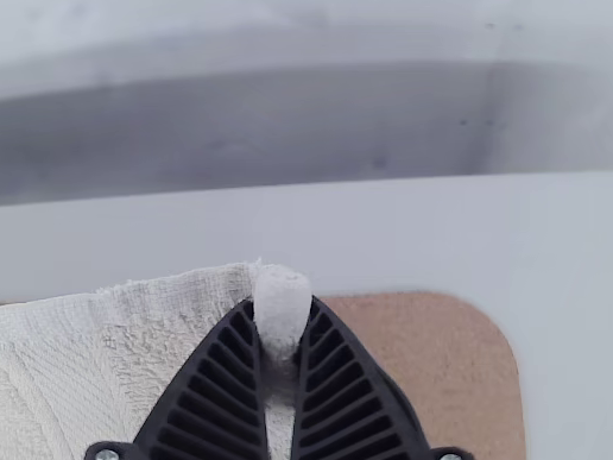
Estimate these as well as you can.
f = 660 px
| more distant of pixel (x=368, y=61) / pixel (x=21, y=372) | Pixel (x=368, y=61) |
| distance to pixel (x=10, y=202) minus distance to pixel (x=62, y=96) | 154 mm |
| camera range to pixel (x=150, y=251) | 281 mm |
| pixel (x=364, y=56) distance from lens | 593 mm |
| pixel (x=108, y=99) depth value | 629 mm |
